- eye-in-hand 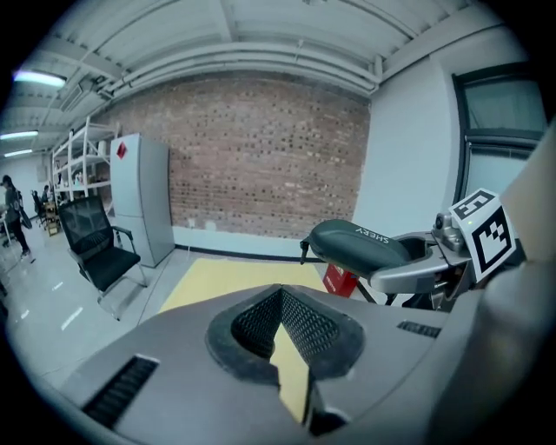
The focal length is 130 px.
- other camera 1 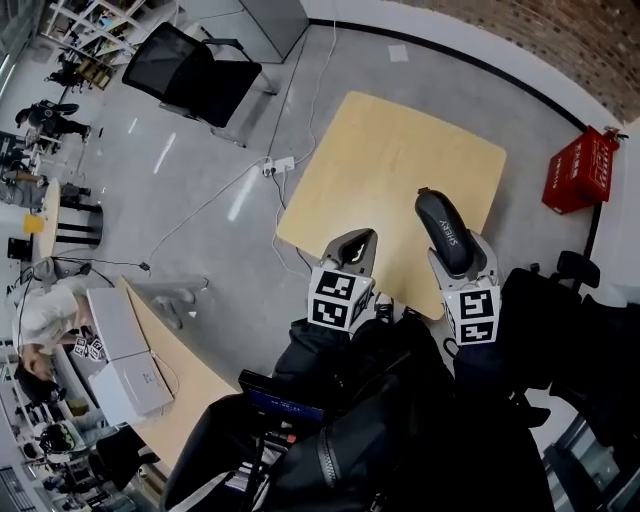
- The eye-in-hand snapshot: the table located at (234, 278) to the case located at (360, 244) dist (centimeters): 48.9
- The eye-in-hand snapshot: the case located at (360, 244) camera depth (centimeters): 15.6
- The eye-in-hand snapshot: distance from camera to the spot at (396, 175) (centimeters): 102.7
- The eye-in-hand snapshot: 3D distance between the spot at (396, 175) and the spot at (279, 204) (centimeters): 134.8
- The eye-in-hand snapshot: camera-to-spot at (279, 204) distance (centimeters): 162.4
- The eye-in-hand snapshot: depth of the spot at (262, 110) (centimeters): 123.9
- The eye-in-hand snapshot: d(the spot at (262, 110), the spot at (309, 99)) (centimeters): 58.4
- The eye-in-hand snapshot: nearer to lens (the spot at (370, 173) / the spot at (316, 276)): spot at (316, 276)
